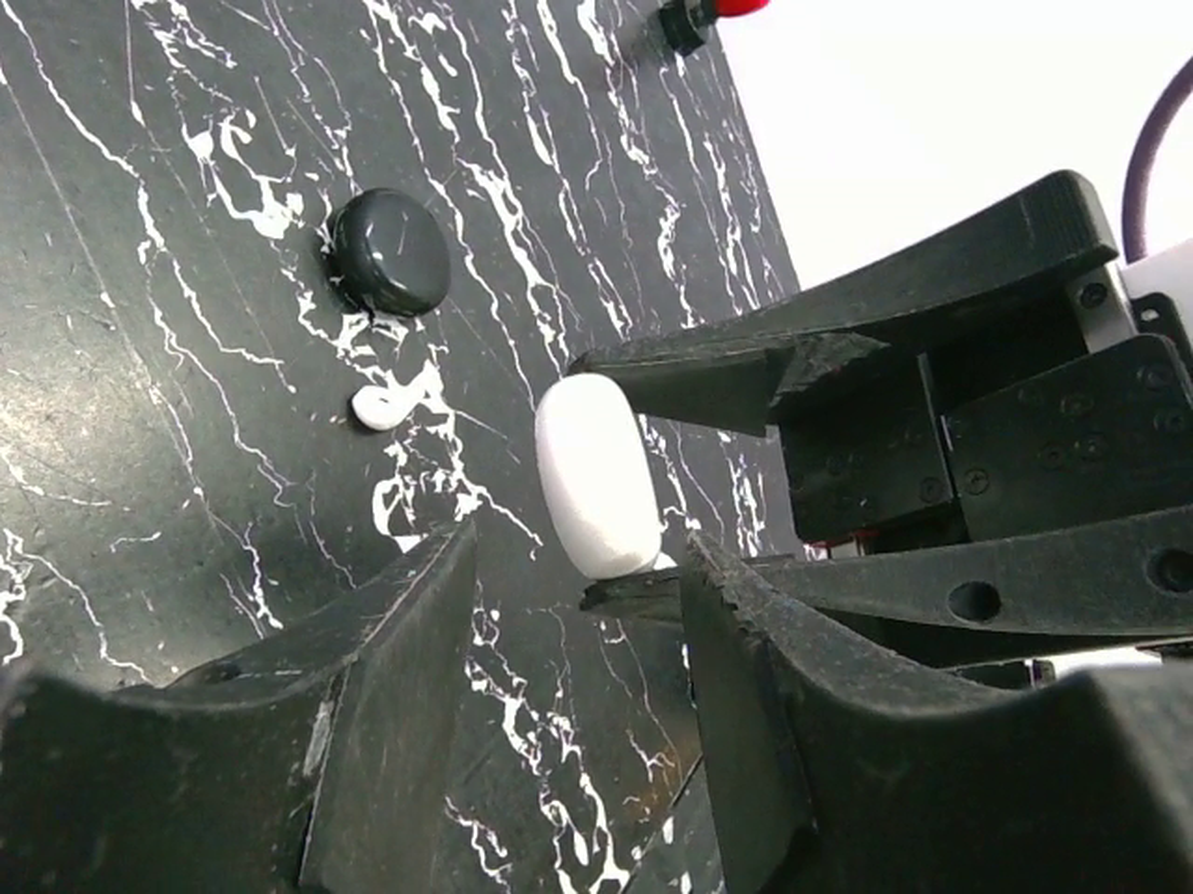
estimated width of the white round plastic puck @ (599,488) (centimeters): 2.4
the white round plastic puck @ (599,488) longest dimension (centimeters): 4.4
